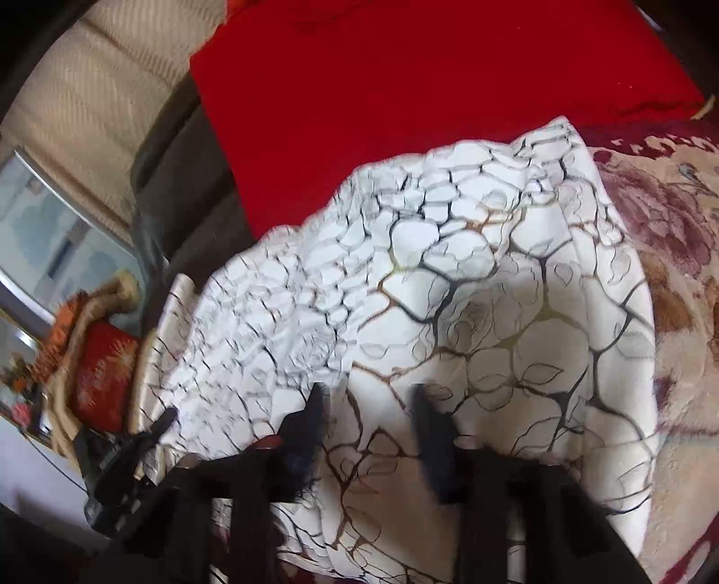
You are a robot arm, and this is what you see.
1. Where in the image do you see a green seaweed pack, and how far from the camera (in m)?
No green seaweed pack in view, so I can't say.
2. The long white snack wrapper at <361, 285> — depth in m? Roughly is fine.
I don't see a long white snack wrapper.
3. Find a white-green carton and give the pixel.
No white-green carton in view, so I can't say.
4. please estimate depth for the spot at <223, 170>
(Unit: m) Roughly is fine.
about 0.44 metres
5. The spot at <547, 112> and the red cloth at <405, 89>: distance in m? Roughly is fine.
about 0.19 metres
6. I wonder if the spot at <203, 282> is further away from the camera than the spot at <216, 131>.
yes
